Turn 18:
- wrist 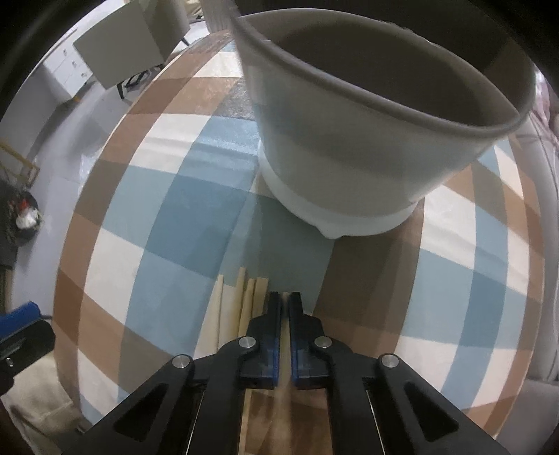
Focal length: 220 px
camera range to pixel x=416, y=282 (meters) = 0.132
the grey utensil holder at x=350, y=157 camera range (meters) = 0.062
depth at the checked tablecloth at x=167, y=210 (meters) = 0.144
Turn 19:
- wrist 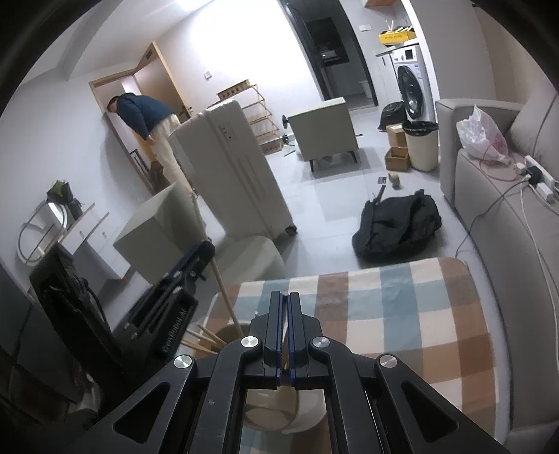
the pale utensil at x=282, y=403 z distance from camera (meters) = 0.178
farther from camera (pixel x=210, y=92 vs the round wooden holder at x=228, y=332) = pixel x=210, y=92
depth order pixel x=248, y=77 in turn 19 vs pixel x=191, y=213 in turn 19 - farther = pixel x=248, y=77 in turn 19
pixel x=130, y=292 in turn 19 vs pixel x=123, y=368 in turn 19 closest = pixel x=123, y=368 in turn 19
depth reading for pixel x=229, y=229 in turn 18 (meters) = 0.140
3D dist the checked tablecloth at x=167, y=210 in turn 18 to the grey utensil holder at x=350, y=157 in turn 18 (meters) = 0.136
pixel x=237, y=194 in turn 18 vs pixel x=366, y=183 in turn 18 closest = pixel x=366, y=183 in turn 18
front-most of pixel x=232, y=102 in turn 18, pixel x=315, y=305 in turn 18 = pixel x=315, y=305 in turn 18
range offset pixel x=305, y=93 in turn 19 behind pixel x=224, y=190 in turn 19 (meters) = 1.355
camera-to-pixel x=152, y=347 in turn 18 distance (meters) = 0.123
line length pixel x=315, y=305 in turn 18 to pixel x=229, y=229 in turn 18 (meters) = 0.075
